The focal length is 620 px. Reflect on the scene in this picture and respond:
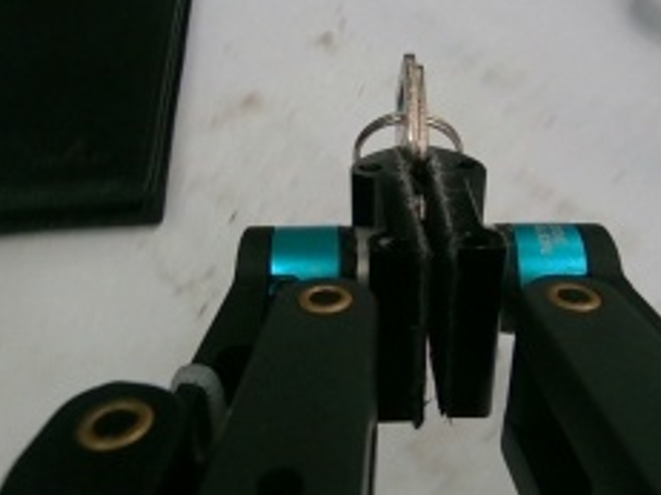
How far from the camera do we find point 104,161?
0.217 metres

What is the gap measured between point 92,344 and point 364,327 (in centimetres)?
14.5

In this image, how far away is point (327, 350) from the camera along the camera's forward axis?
67 mm

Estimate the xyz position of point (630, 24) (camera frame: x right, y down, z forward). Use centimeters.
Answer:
(13.9, -10.3, 27.6)

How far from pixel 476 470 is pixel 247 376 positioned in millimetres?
119

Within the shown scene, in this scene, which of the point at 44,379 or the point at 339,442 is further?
the point at 44,379

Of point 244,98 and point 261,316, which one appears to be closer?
point 261,316

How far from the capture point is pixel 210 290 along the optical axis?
7.95 inches

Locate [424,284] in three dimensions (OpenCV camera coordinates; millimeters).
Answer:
(13, 5, 87)

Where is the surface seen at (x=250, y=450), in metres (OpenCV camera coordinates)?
(-0.007, 0.018, 0.055)

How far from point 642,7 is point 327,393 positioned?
0.942 feet

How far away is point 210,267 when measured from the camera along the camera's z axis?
207 mm

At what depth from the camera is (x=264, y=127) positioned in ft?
0.811

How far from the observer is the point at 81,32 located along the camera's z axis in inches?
10.39

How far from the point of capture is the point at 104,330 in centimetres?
19.5

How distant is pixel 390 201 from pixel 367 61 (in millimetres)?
187

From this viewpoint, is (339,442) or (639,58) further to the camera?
(639,58)

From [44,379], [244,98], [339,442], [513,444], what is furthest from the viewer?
[244,98]

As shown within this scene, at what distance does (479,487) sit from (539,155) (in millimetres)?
126

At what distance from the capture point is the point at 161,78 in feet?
0.799

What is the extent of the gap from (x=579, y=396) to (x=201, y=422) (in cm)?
3.9

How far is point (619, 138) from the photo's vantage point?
234mm

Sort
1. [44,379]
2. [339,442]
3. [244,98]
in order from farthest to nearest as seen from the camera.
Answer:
[244,98]
[44,379]
[339,442]
